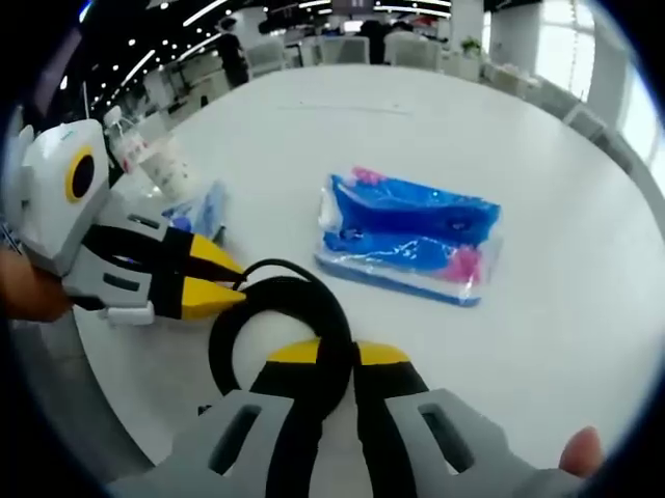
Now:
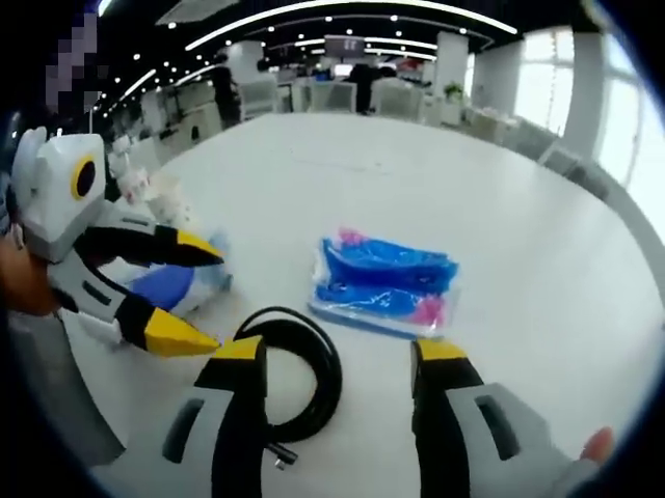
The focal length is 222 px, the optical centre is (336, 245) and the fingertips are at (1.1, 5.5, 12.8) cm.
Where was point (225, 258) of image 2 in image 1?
[222, 210]
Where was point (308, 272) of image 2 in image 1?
[314, 216]
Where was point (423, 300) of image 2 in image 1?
[457, 251]
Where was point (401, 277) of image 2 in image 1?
[430, 221]
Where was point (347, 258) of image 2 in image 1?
[363, 198]
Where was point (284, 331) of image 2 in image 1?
[285, 290]
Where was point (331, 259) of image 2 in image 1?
[343, 199]
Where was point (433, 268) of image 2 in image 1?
[469, 210]
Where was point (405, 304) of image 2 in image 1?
[436, 256]
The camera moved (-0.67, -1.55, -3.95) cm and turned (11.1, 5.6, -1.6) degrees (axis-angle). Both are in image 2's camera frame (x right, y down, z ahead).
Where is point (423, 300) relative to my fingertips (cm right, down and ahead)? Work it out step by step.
Match in image 1: (457, 251)
Lens distortion: too large to triangulate
Estimated depth ≈ 19.2 cm
Right of the camera ≈ 8.1 cm
Down from the camera ≈ 5.1 cm
From the fingertips = (right, down, depth) - fingertips = (8.1, 5.1, 19.2) - (1.1, 5.5, 12.8) = (7.0, -0.4, 6.4) cm
Would the fingertips close on that exact spot? no
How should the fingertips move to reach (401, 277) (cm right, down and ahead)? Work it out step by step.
Match in image 1: (430, 221)
Lens distortion: too large to triangulate
Estimated depth ≈ 19.8 cm
Right of the camera ≈ 6.0 cm
Down from the camera ≈ 3.0 cm
From the fingertips = (right, down, depth) - fingertips = (6.0, 3.0, 19.8) - (1.1, 5.5, 12.8) = (4.9, -2.5, 7.0) cm
Would the fingertips close on that exact spot? no
